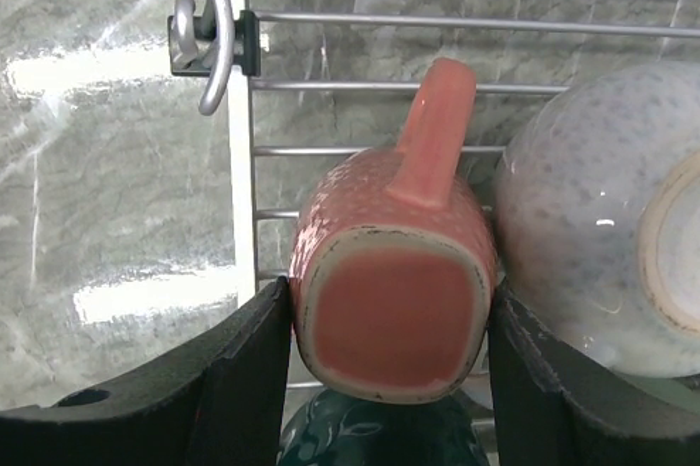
If the robot picked up the dish rack at 226,31, which way would it have to carry it in the image to reach the salmon mug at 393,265, down or up? down
Would the dish rack at 226,31 need to move right or left in this photo to end up aligned with the gripper? right
Measured against the salmon mug, does the dish rack at 226,31 sit left or right in the frame? left
Determine whether a 60 mm forward translation of the gripper moves the fingertips beyond the point level with the dish rack at 226,31. Return a boolean. True
